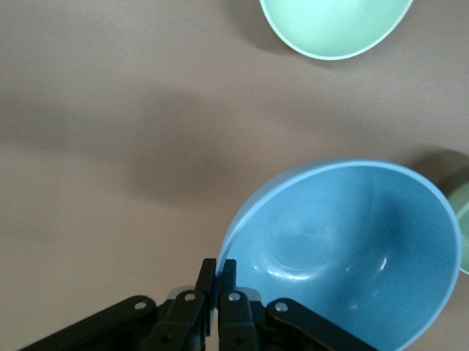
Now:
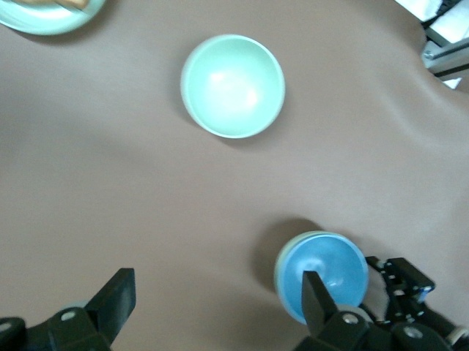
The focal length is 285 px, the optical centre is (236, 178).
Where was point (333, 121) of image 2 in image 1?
out of view
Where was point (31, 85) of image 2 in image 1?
[40, 58]
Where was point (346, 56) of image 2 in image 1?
out of view
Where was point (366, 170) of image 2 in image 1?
out of view
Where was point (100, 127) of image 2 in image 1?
[146, 91]
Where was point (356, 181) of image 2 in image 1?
out of view
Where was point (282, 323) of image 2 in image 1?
hidden
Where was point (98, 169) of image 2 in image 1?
[161, 146]
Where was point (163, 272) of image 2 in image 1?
hidden
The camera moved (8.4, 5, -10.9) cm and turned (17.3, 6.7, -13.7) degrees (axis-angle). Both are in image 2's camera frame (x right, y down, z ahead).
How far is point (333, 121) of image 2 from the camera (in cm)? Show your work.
In image 1: out of view, so can't triangulate
Depth by eye ≈ 45.2 cm
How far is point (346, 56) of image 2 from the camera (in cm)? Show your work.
In image 1: out of view, so can't triangulate
Depth by eye ≈ 44.3 cm
